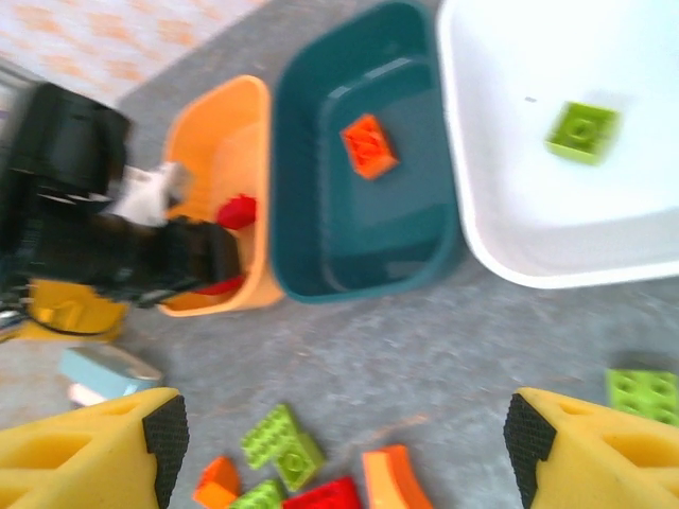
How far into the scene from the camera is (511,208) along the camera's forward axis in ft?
0.992

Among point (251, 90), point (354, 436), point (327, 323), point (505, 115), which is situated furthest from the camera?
point (251, 90)

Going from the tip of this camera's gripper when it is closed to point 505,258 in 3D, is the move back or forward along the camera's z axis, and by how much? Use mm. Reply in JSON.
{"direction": "forward", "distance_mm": 158}

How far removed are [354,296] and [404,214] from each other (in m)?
0.101

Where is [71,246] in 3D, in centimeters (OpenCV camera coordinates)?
(-18.2, -0.3, 27.5)

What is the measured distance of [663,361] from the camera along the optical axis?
242 mm

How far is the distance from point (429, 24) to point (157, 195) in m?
0.263

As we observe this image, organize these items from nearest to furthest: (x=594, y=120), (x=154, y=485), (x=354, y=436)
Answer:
(x=154, y=485)
(x=594, y=120)
(x=354, y=436)

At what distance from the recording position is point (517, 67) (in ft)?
1.065

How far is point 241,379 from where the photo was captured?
430 millimetres

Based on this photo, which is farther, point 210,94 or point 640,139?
point 210,94

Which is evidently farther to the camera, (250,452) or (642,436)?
(250,452)

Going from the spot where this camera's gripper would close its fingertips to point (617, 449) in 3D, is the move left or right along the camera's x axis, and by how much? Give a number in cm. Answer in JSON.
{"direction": "right", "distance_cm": 4.6}

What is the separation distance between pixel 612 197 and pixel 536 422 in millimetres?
246

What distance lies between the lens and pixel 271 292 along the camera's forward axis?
387 millimetres

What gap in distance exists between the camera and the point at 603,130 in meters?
0.263

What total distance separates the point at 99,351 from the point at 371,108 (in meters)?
0.460

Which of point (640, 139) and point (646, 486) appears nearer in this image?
point (646, 486)

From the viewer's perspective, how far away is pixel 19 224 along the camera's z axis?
0.256 meters

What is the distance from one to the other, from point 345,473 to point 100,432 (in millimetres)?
315

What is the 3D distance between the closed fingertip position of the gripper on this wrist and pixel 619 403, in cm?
22.0

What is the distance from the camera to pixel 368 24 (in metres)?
0.352

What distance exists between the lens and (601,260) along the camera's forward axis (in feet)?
0.873

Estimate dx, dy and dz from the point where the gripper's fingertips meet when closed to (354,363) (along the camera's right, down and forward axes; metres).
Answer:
(0.009, 0.062, 0.265)

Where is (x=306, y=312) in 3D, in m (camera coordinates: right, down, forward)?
(-0.036, 0.059, 0.400)

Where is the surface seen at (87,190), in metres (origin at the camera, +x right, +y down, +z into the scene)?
(-0.172, -0.041, 0.276)

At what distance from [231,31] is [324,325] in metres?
0.448
